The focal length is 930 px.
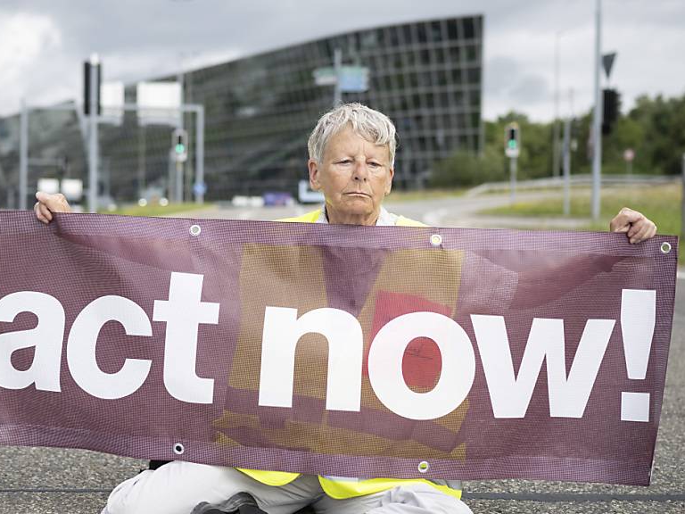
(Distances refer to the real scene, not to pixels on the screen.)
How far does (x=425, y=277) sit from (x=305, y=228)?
378mm

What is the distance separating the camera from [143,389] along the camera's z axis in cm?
271

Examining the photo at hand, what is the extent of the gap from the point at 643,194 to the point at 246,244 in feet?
75.8

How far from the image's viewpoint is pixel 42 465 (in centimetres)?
349

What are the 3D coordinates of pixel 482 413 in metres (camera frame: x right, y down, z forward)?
(0.40, 0.45, 2.68)

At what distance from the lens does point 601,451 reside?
274cm

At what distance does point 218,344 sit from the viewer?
8.83ft

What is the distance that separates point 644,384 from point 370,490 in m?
0.87

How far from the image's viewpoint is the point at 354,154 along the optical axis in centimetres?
275

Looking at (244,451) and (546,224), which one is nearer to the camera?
(244,451)

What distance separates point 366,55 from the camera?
6719 centimetres

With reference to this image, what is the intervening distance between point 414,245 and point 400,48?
6400 cm

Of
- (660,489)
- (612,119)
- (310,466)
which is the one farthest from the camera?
(612,119)

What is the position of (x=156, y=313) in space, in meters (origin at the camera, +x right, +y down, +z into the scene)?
(-0.55, 0.17, 2.72)

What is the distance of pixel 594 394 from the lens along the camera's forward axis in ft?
8.94

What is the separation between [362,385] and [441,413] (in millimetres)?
239

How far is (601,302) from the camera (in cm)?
277

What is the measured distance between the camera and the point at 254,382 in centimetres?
266

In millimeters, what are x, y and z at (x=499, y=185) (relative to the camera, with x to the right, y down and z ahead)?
(9616, -4415, 57207)

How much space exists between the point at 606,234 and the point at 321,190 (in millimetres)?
864

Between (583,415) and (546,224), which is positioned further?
(546,224)

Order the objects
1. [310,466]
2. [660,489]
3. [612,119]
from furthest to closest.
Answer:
[612,119] > [660,489] > [310,466]

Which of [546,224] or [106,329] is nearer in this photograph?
[106,329]
